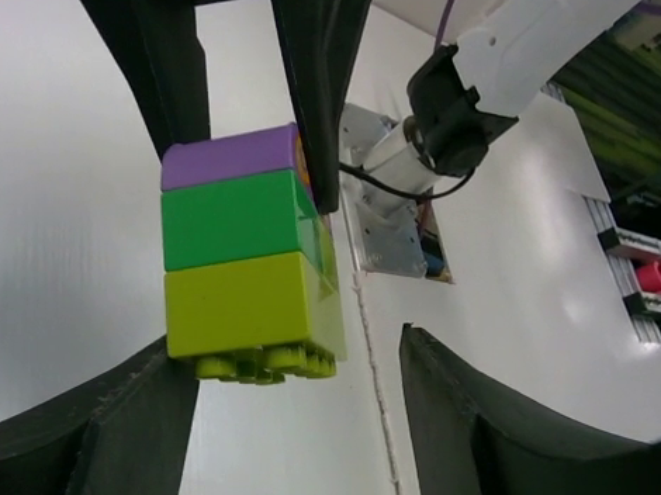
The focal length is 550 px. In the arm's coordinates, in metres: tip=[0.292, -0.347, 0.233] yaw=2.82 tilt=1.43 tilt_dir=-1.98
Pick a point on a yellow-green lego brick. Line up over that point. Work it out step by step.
Yellow-green lego brick: pixel (256, 303)
Going straight down, the gripper lands at: (298, 340)
Gap right in the image: about -0.024 m
Gap up in the image: about -0.006 m, ignoring height (the point only appears above the landing spot because of the viewpoint)
Image right, in the arm's axes = (cos(yaw), sin(yaw)) = (cos(2.82), sin(2.82)) = (-0.949, 0.316)
Image up, in the arm's axes = (-sin(yaw), cos(yaw)) = (-0.316, -0.949)
Move = gap right * image right + gap up * image up = -0.024 * (-0.949, 0.316) + (-0.006) * (-0.316, -0.949) = (0.025, -0.002) m
Target = tip + move = (0.292, -0.347) + (0.025, -0.002) = (0.317, -0.349) m
Length of the move = sqrt(0.025^2 + (-0.002)^2) = 0.025 m
Lined up to begin with (within 0.02 m)? 0.025 >= 0.02, so no
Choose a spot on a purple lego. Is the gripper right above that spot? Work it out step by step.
Purple lego: pixel (269, 151)
Going straight down, the gripper lands at: (298, 340)
Gap right in the image: about -0.028 m
Gap up in the image: about 0.029 m
Image right, in the arm's axes = (cos(yaw), sin(yaw)) = (cos(2.82), sin(2.82)) = (-0.949, 0.316)
Image up, in the arm's axes = (-sin(yaw), cos(yaw)) = (-0.316, -0.949)
Move = gap right * image right + gap up * image up = -0.028 * (-0.949, 0.316) + 0.029 * (-0.316, -0.949) = (0.017, -0.036) m
Target = tip + move = (0.292, -0.347) + (0.017, -0.036) = (0.309, -0.383) m
Length of the move = sqrt(0.017^2 + (-0.036)^2) = 0.040 m
Lined up (within 0.02 m)? 0.040 >= 0.02, so no
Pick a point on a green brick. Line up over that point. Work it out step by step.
Green brick: pixel (253, 215)
Going straight down, the gripper lands at: (298, 340)
Gap right in the image: about -0.028 m
Gap up in the image: about 0.013 m
Image right, in the arm's axes = (cos(yaw), sin(yaw)) = (cos(2.82), sin(2.82)) = (-0.949, 0.316)
Image up, in the arm's axes = (-sin(yaw), cos(yaw)) = (-0.316, -0.949)
Move = gap right * image right + gap up * image up = -0.028 * (-0.949, 0.316) + 0.013 * (-0.316, -0.949) = (0.022, -0.021) m
Target = tip + move = (0.292, -0.347) + (0.022, -0.021) = (0.314, -0.368) m
Length of the move = sqrt(0.022^2 + (-0.021)^2) = 0.030 m
Lined up to begin with (within 0.02 m)? 0.030 >= 0.02, so no
